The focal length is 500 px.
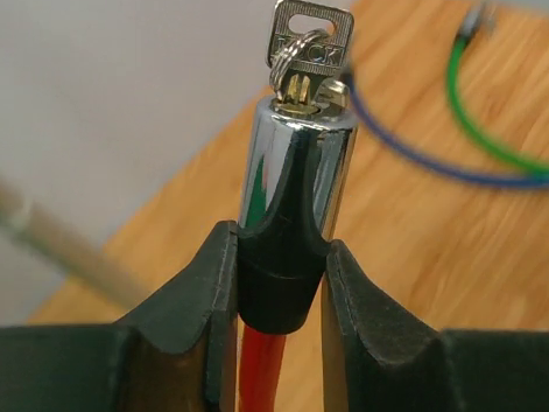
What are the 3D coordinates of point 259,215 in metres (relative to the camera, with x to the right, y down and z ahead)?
(-0.004, 0.002, 0.119)

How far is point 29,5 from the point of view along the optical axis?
439mm

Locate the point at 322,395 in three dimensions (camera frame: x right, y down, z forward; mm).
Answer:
(41, 161, 436)

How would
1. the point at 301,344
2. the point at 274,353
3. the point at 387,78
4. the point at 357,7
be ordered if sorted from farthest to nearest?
the point at 357,7 > the point at 387,78 > the point at 301,344 > the point at 274,353

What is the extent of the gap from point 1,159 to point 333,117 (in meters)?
0.464

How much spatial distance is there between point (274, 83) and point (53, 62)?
1.419 ft

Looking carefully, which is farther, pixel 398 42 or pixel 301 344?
pixel 398 42

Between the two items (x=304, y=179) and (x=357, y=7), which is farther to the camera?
(x=357, y=7)

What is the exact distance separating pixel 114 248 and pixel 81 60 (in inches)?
8.66

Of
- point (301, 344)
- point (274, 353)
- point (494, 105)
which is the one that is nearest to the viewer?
point (274, 353)

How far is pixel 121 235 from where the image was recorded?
609 millimetres

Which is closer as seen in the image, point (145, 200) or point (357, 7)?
point (145, 200)

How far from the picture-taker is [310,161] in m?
0.111

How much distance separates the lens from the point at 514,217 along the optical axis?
0.468 meters

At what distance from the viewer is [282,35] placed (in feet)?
0.363

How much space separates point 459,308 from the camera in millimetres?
439

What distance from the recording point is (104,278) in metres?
0.345

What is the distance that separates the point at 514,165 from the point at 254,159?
0.452 metres

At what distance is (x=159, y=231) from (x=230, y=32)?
25.3 centimetres

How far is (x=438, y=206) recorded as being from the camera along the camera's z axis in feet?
1.638

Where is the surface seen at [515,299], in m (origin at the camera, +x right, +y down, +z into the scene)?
(0.208, 0.080, 0.428)

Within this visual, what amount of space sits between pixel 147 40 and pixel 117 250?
24.2 cm

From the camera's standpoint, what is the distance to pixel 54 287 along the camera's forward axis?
592 millimetres
